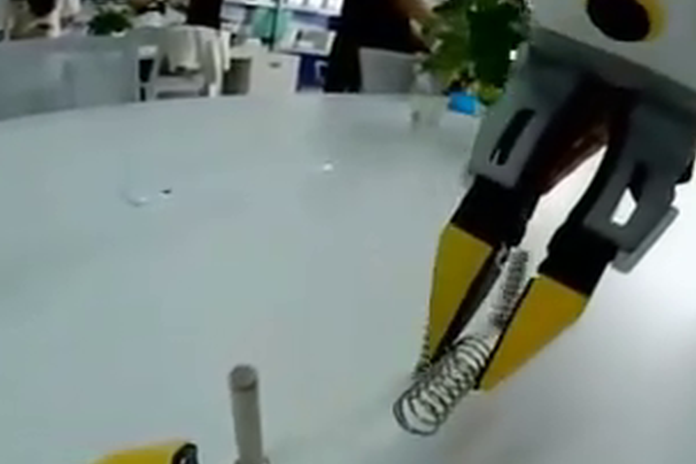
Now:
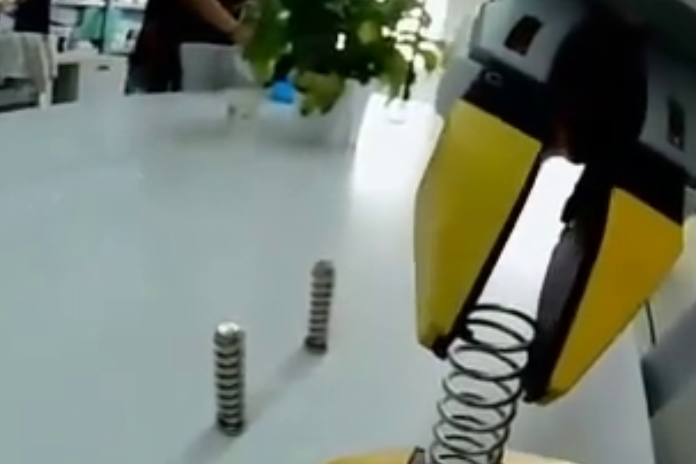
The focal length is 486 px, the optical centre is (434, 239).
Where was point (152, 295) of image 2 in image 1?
[354, 267]
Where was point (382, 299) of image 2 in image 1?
hidden
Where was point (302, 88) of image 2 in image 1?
[485, 101]
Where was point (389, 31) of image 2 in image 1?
hidden
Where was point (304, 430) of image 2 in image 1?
hidden
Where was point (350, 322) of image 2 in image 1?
hidden
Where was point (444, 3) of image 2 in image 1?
hidden
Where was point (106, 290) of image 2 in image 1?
[311, 259]
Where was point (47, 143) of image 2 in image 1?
[235, 130]
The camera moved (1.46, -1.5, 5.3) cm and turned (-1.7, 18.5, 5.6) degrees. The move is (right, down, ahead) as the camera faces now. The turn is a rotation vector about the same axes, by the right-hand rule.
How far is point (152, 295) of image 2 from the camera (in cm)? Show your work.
In image 1: (354, 267)
Lens distortion: too large to triangulate
Estimated depth ≈ 30.1 cm
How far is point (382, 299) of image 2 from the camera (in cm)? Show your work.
In image 1: hidden, so can't triangulate
Estimated depth ≈ 37.2 cm
